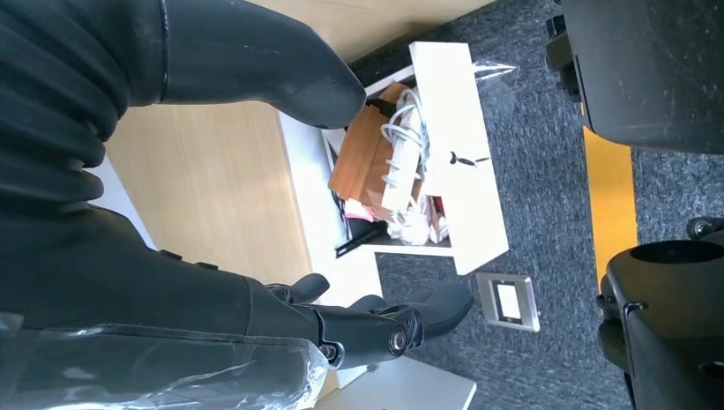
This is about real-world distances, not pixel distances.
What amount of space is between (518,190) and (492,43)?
0.25 meters

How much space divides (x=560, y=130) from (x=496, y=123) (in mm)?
103

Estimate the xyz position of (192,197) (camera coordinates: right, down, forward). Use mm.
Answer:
(-277, -11, 624)

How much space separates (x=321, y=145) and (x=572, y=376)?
2.082 ft

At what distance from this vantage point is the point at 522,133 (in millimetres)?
618

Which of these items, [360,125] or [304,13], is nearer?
[304,13]

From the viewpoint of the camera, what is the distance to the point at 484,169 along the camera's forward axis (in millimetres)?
662

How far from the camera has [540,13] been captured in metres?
0.55

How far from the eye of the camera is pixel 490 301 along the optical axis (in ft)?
2.43

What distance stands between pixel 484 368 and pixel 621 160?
0.51 m

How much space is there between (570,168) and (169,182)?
627 mm

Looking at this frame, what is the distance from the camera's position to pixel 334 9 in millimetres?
479

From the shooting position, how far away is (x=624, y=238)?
56.1 cm

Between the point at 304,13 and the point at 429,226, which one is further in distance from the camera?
the point at 429,226

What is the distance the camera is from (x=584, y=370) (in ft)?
2.16

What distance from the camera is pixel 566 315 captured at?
2.138 feet

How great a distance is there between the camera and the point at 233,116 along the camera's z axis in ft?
2.14

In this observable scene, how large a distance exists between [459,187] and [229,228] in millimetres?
398

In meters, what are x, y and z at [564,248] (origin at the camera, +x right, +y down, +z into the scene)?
(0.336, 0.072, 0.624)

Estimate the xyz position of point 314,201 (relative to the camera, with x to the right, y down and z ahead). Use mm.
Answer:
(-95, -7, 759)
